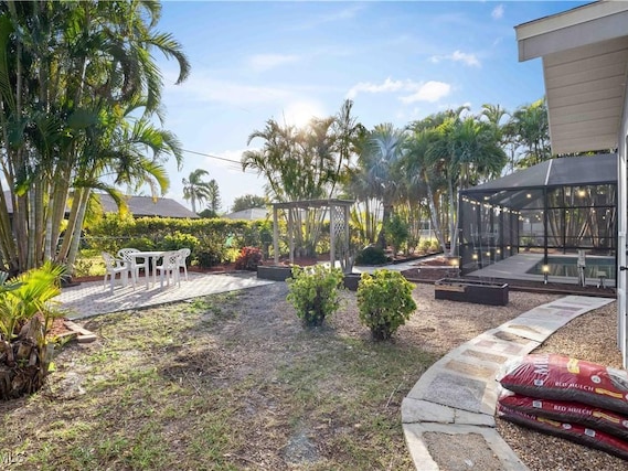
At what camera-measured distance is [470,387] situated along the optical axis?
9.85 ft

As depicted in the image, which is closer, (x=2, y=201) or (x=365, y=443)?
(x=365, y=443)

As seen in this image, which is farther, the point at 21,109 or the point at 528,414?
the point at 21,109

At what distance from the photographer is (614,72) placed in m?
2.88

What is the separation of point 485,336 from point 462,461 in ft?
8.74

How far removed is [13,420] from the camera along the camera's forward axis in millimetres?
2492

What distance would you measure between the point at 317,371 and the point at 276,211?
8.04 metres

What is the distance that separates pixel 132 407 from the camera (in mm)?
2712

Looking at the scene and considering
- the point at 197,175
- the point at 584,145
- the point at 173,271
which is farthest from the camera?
the point at 197,175

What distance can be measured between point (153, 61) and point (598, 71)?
7761 mm

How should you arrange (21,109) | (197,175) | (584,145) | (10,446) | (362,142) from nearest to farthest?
(10,446)
(584,145)
(21,109)
(362,142)
(197,175)

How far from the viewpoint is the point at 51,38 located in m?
5.96

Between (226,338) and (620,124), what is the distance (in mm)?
4980

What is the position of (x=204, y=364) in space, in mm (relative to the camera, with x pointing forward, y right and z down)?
(3597, -1159, 1362)

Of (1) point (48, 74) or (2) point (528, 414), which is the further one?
(1) point (48, 74)

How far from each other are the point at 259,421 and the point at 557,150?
16.6 feet

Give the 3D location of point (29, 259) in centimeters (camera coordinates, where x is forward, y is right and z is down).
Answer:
(646, -552, 47)

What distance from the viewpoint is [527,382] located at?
2.49m

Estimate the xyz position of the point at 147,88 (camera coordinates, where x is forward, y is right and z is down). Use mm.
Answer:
(7710, -3806, -3343)

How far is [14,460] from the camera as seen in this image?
2.08m

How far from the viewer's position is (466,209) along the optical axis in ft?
33.3

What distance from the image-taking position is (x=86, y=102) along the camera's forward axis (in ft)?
24.1

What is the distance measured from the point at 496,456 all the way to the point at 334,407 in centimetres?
112
